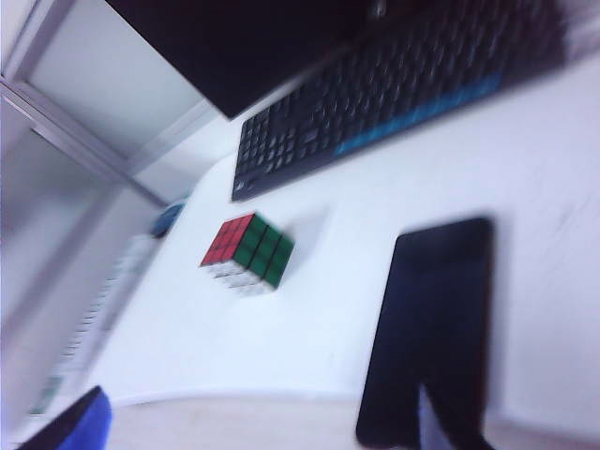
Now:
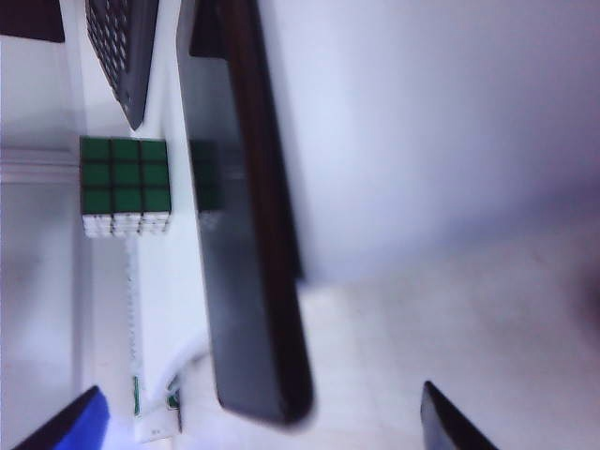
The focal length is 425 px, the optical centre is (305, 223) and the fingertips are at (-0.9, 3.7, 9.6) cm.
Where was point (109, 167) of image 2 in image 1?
[259, 240]
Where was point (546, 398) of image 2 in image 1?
out of view
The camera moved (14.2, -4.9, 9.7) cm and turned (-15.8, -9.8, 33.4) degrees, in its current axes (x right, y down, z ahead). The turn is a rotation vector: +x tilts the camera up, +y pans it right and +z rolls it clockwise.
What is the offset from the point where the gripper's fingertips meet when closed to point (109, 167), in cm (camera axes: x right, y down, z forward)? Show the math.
In image 1: (259, 240)
Lens distortion: small
With the camera's turn undone = (259, 240) rotated by (15.8, 9.8, -33.4) degrees = (311, 130)
Shift in x = 311 − 109 = 202 px
Pixels from centre = 311 − 305 = 6 px
Depth = (focal length × move right − pixels from centre × move ahead) ÷ shift = (425 × 14.2 − 6 × 9.7) ÷ 202 = (6035 − 58.2) ÷ 202 = 5976.8 ÷ 202 = 29.6 cm
Right of the camera = (x − centre x) × depth ÷ focal length = (109 − 305) × 29.6 ÷ 425 = -13.7 cm
Down from the camera = (y − centre y) × depth ÷ focal length = (167 − 223) × 29.6 ÷ 425 = -3.9 cm
Offset = (right, down, depth) − fingertips = (-13.7, -3.9, 29.6) − (-0.9, 3.7, 9.6) = (-12.8, -7.6, 20.0) cm
If I closed now, would that point be between the fingertips? no
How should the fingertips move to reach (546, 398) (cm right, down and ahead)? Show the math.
In image 1: out of view, so can't triangulate
Estimated depth ≈ 10.9 cm
Right of the camera = (x − centre x) × depth ÷ focal length = (546 − 305) × 10.9 ÷ 425 = 6.2 cm
Down from the camera = (y − centre y) × depth ÷ focal length = (398 − 223) × 10.9 ÷ 425 = 4.5 cm
Offset = (right, down, depth) − fingertips = (6.2, 4.5, 10.9) − (-0.9, 3.7, 9.6) = (7.1, 0.8, 1.3) cm
If I closed now, would that point be between the fingertips? no
